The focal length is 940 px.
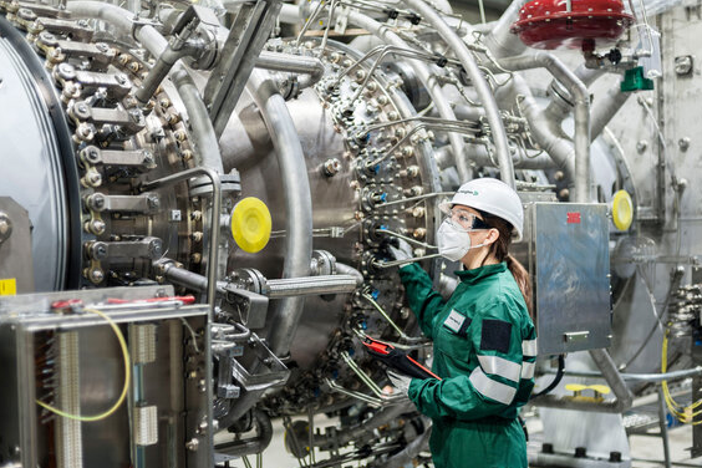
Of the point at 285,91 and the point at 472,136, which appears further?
the point at 472,136

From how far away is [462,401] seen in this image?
101 inches

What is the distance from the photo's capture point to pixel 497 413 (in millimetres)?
2639

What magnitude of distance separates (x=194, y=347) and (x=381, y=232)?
1.33 meters

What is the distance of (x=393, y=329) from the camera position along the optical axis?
335 centimetres

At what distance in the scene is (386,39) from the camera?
11.7 ft

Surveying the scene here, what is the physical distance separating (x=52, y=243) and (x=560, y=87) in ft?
7.99

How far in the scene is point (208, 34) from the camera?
2441 millimetres

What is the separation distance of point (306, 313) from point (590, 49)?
1.54 meters

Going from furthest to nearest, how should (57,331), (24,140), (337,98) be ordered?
(337,98), (24,140), (57,331)

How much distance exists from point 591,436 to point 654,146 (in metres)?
1.50

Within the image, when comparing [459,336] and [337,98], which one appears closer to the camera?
[459,336]

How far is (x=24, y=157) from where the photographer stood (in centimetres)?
217

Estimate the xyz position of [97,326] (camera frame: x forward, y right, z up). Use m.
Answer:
(1.79, -0.49, -0.18)

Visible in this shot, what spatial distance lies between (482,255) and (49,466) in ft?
4.78

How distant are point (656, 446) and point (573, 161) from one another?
3146mm

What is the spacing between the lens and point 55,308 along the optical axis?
1.74 metres

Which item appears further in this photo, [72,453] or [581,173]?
[581,173]

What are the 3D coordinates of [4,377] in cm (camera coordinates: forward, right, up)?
(171, -64, -27)

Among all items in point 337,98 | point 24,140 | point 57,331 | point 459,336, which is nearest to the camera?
point 57,331

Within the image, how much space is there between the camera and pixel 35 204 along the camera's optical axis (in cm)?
216

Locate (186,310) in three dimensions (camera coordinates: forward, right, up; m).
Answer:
(1.85, -0.33, -0.15)

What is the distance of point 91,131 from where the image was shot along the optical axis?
2249 millimetres
